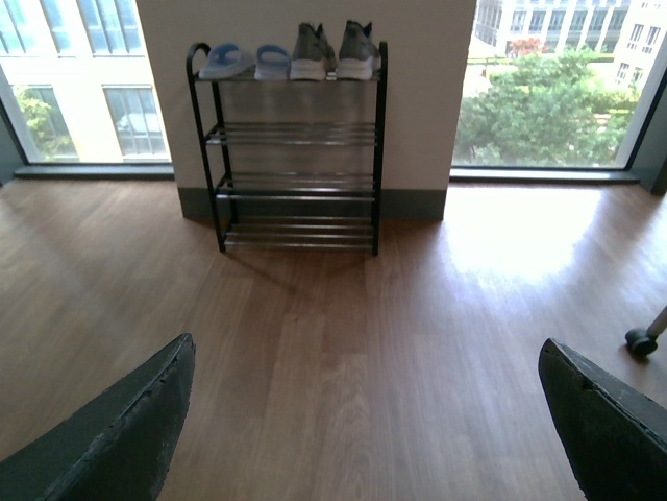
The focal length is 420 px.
Input: depth check: pixel column 52, row 204 beyond pixel column 221, row 66? Answer yes or no.
Output: Yes.
Input: Depth to pixel column 330, row 332, please.
Output: 98.4 cm.
Input: What's the distance to pixel column 112, row 316 from the camera position?
Output: 102.1 cm.
Input: What depth would a depth sensor at the camera report for pixel column 244, row 223?
Output: 141.4 cm.
Input: Is it pixel column 20, row 117 or pixel column 417, row 330 that's farther from the camera?
Output: Pixel column 20, row 117.
Input: Distance from pixel column 244, row 223 to pixel column 330, row 332?
Output: 59.7 cm.
Input: how far apart pixel column 221, row 66 and pixel column 52, row 204
Output: 95.7 cm.
